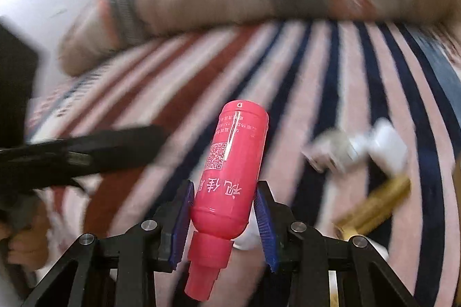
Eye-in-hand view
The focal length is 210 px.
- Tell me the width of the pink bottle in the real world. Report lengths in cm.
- roughly 3.0 cm
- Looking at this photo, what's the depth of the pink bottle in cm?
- 10.7 cm from the camera.
